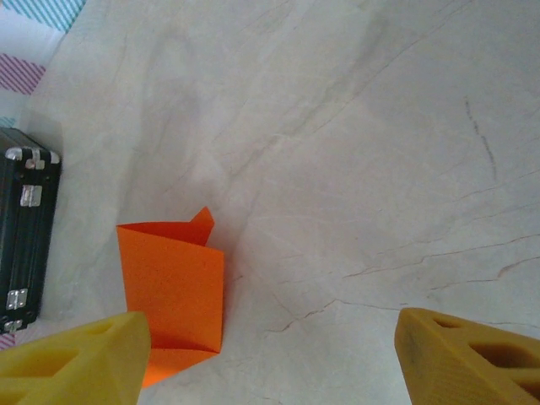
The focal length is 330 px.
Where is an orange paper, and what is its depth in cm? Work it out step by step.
Location: (173, 274)
Opposite edges: (163, 223), (192, 364)
Apparent span = sqrt((192 - 163)^2 + (364 - 223)^2) = 144 px
Physical span: about 12.6 cm
Depth = focal length * physical span / apparent span = 330 * 12.6 / 144 = 28.9 cm
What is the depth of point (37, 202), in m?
0.486
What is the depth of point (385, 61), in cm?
19.7
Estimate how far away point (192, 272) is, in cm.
26.4
